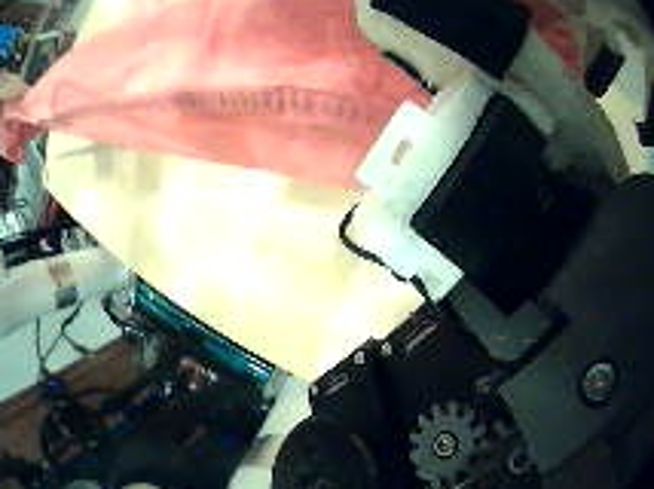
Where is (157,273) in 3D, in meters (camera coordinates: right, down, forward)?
(-0.251, 0.047, 0.286)

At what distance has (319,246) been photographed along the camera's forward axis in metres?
0.234

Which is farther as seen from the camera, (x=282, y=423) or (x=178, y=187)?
(x=178, y=187)

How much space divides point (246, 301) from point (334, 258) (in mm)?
122

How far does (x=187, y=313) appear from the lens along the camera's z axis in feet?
1.140

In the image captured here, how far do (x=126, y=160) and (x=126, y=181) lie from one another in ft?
0.113

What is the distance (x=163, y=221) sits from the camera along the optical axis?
0.265m

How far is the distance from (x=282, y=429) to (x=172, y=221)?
0.955 feet

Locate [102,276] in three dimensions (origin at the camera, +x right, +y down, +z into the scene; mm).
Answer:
(-403, 66, 295)

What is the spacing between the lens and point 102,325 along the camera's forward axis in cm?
111.0

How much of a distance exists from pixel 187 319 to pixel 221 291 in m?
0.158

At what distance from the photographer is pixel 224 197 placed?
24.1 cm

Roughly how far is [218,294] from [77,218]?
1.332ft

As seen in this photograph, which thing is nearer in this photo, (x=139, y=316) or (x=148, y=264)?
(x=148, y=264)

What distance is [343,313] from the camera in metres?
0.245

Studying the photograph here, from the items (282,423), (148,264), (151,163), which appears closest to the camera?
(282,423)

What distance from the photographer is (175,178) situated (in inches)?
9.74

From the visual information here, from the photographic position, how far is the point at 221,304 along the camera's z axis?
273 mm

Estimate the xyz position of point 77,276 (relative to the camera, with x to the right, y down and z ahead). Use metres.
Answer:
(-0.412, 0.063, 0.245)

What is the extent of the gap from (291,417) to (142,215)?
0.343m

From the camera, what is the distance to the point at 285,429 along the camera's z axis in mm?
212

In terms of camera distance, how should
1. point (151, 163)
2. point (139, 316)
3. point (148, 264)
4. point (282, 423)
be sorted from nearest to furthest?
point (282, 423) → point (151, 163) → point (148, 264) → point (139, 316)

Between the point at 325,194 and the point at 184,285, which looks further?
the point at 184,285
